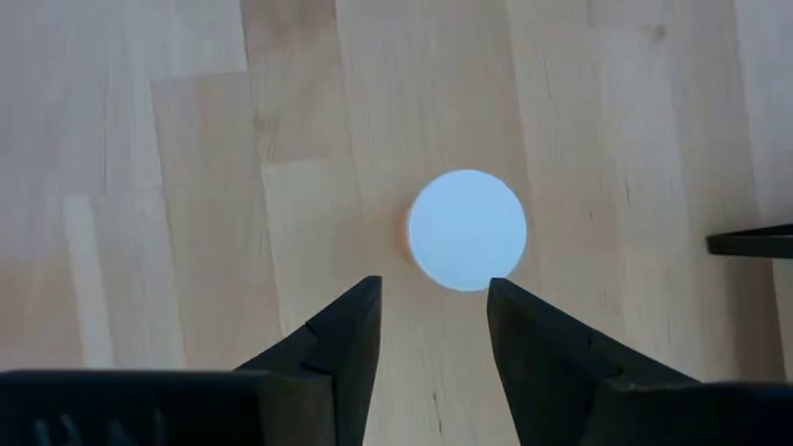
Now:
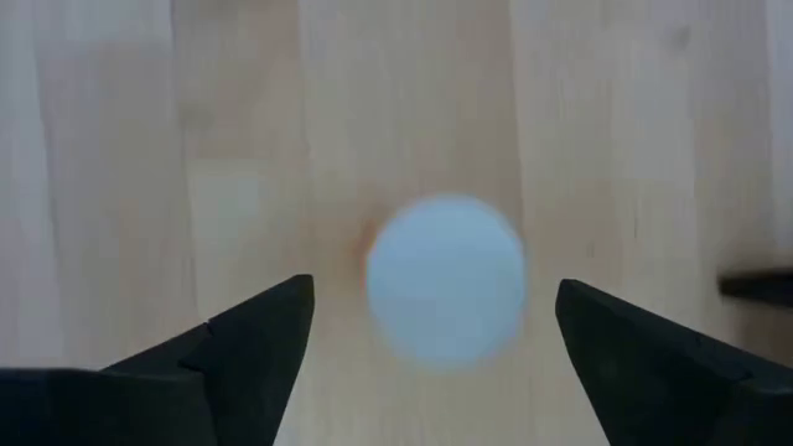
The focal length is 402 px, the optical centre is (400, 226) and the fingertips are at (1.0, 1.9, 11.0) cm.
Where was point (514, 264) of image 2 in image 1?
[521, 233]
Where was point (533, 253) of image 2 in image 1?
[539, 222]
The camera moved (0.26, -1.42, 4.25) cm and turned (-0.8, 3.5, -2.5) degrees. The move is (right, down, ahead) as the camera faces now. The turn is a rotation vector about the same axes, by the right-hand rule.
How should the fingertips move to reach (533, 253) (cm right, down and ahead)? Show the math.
In image 1: (539, 222)
Lens distortion: small
Corrected for the turn = (539, 222) rotated by (0.8, -3.5, 2.5) degrees = (512, 222)
Disparity in y = 222 - 253 = -31 px
Pixels from centre = 222 - 226 = -4 px
Depth = (focal length * move down - pixels from centre * move ahead) / disparity = (402 * (-1.42) - (-4) * 4.25) / (-31) = (-570.84 - (-17)) / (-31) = -553.84 / (-31) = 17.9 cm
Right of the camera = (x - centre x) * depth / focal length = (533 - 400) * 17.9 / 402 = 5.9 cm
Down from the camera = (y - centre y) * depth / focal length = (253 - 226) * 17.9 / 402 = 1.2 cm
Offset = (right, down, depth) - fingertips = (5.9, 1.2, 17.9) - (1.0, 1.9, 11.0) = (4.9, -0.7, 6.9) cm
Between the fingers? no
